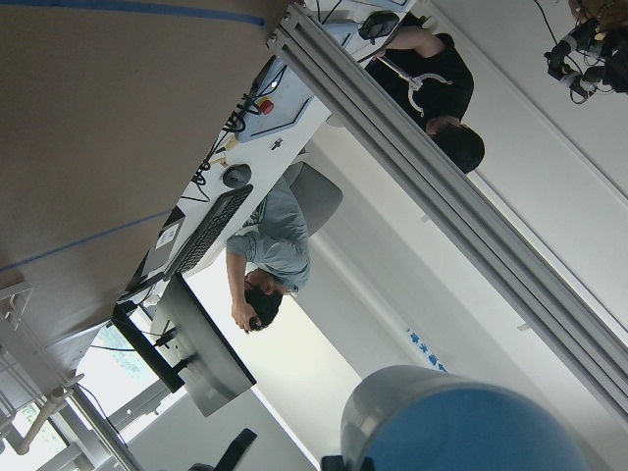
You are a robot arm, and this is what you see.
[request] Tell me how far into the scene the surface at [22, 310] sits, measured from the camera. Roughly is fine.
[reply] ~28 in
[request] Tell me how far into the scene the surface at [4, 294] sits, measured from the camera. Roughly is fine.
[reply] ~25 in
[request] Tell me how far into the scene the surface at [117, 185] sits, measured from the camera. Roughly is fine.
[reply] ~25 in
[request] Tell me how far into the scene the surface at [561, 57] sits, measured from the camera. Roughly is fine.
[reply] ~41 in
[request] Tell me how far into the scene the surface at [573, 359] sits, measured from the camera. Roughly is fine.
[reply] ~21 in
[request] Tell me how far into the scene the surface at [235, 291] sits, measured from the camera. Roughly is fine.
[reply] ~69 in
